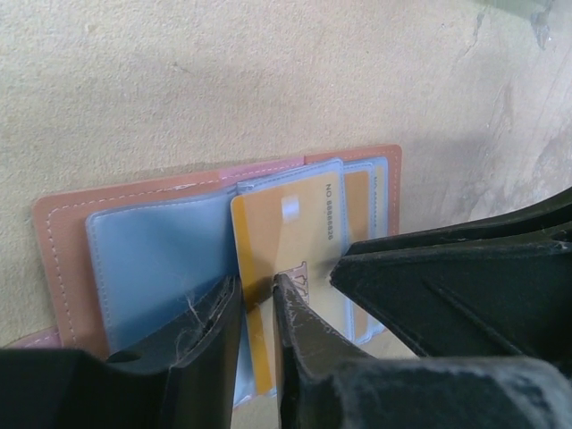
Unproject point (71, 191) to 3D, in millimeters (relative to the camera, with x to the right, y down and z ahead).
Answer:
(-63, -7, 110)

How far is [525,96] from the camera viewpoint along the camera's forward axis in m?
0.28

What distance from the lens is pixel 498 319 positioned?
5.08 inches

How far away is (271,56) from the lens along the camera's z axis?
14.5cm

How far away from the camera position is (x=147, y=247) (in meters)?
0.12

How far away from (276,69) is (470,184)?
167mm

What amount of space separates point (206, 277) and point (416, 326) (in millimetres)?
79

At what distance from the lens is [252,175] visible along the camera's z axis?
0.15m

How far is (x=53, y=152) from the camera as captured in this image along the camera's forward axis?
0.11 metres

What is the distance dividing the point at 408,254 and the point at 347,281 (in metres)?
0.03

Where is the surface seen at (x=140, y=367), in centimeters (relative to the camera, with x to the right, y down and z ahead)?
(-2.4, 2.6, 6.3)

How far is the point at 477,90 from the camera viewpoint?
23.6 centimetres

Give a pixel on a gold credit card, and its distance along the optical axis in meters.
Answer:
[293, 232], 0.160 meters

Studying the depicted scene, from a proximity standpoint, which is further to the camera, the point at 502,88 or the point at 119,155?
the point at 502,88

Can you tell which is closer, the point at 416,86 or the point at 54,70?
the point at 54,70

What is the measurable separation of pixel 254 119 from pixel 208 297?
69mm

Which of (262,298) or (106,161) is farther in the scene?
(262,298)

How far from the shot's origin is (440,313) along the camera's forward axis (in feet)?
0.45
